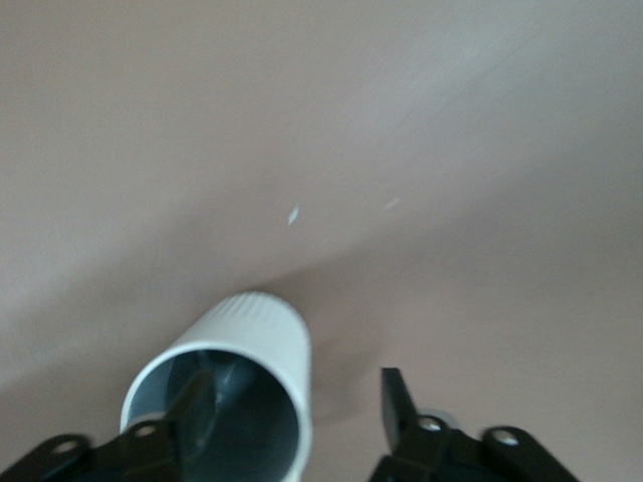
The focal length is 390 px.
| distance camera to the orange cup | Not found. |
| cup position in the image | [263, 336] |
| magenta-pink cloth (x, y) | Can't see any magenta-pink cloth. |
